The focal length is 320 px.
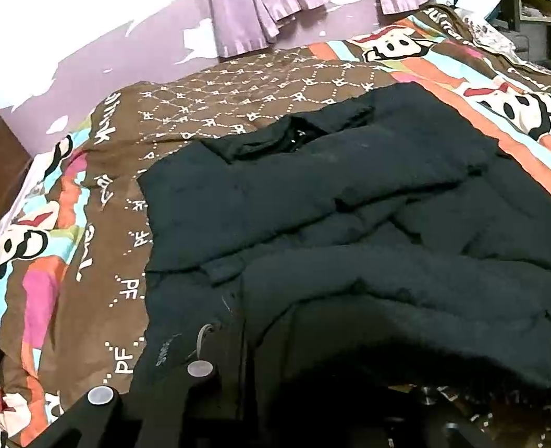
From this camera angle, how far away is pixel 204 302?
291 millimetres

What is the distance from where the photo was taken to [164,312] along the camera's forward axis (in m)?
0.292

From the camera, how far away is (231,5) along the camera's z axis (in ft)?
3.238

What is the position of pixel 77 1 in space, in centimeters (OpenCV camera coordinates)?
(-73.5, -85.6, 82.1)

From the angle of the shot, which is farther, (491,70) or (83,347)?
(491,70)

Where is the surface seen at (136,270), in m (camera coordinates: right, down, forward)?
(-0.181, 0.061, 0.386)

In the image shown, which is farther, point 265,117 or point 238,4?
point 238,4

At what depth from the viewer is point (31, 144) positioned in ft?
3.555

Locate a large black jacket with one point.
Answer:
[358,238]

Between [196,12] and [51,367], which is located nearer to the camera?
[51,367]

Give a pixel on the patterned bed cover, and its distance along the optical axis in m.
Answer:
(87, 290), 0.412 m

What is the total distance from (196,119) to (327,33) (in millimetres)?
890

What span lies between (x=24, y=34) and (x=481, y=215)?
1.505 meters

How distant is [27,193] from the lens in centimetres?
88.5

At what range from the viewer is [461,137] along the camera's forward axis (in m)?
0.383

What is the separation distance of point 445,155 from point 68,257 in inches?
26.65

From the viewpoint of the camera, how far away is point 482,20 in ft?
3.120

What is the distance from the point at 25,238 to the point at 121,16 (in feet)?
2.965

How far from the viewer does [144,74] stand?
110.3 centimetres
